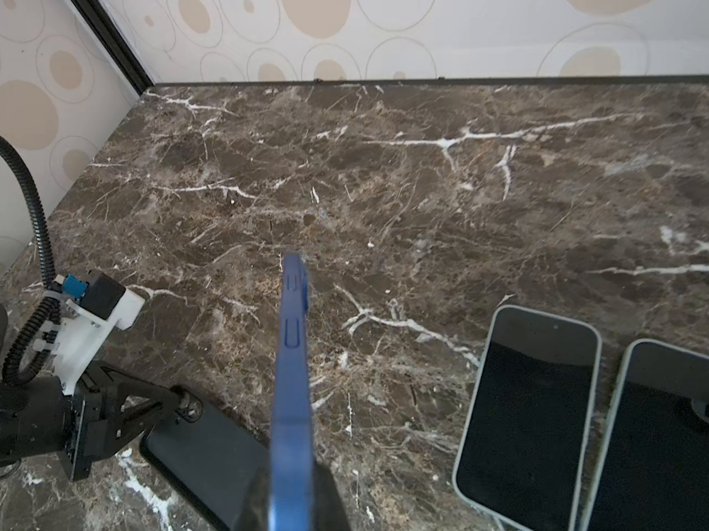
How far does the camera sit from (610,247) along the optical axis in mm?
361

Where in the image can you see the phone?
(294, 383)

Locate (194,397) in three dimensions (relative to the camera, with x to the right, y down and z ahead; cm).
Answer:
(-16.4, 12.7, 35.6)

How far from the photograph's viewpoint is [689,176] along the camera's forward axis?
0.380 m

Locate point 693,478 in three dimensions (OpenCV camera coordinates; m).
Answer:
(0.206, 0.125, 0.267)

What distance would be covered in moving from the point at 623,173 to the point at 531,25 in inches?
7.74

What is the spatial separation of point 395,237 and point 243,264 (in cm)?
17.8

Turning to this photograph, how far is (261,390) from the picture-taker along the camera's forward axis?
1.143 ft

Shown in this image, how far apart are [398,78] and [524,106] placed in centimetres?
18.7

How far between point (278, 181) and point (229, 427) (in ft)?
0.957

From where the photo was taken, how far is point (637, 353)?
305 mm

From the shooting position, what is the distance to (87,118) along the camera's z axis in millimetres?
654

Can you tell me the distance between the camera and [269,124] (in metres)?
0.548

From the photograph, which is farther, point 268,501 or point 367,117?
point 367,117

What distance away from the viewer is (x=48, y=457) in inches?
13.82

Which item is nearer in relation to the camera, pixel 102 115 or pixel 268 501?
pixel 268 501

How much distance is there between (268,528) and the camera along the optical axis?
0.067 meters

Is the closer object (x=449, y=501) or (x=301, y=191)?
(x=449, y=501)
